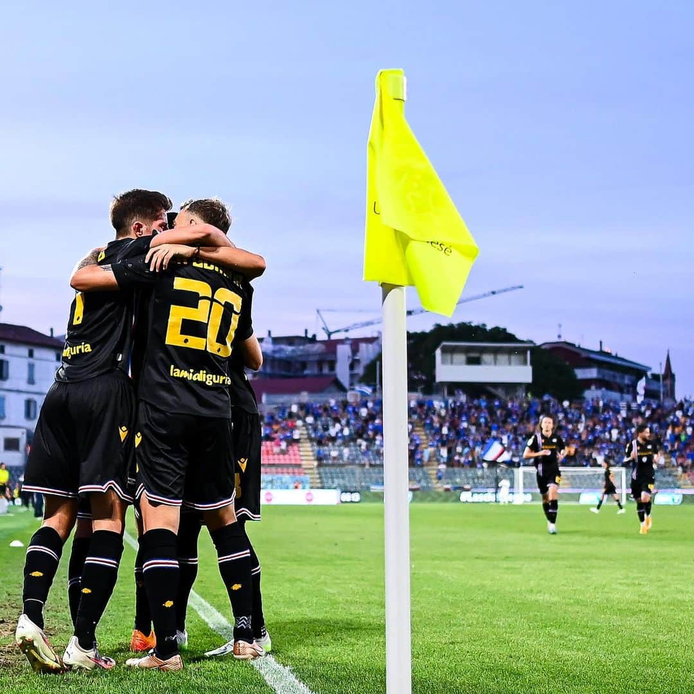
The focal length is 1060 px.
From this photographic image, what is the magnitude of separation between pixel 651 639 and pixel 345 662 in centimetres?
218

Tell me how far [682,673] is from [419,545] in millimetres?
11280

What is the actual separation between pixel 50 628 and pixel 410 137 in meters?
5.03

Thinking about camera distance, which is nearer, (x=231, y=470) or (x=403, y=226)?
(x=403, y=226)

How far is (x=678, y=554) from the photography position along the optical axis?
14977mm

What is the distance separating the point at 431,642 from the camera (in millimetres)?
6414

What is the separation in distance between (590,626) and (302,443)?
55.3 m

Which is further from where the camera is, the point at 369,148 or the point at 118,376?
the point at 118,376

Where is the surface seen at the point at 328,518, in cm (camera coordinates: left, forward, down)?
(49, 2855, 462)

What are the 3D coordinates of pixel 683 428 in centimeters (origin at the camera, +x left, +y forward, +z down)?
(-1909, 6000, 465)

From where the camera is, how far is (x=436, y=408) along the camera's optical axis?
68.7 meters

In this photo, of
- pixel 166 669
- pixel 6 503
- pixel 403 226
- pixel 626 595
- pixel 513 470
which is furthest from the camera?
pixel 513 470

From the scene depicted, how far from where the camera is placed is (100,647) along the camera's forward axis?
632 centimetres

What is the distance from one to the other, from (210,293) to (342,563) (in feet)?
27.2

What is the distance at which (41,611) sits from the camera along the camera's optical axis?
213 inches

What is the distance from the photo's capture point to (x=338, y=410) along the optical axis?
69.6 m

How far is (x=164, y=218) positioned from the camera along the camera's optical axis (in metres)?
5.95

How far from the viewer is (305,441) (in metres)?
62.7

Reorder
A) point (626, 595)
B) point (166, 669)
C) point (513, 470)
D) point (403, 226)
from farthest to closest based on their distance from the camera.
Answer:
1. point (513, 470)
2. point (626, 595)
3. point (166, 669)
4. point (403, 226)

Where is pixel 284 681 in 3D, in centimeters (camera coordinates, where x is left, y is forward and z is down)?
(29, 498, 157)

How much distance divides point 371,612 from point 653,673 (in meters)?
3.05

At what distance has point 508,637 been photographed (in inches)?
262

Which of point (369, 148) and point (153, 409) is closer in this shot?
point (369, 148)
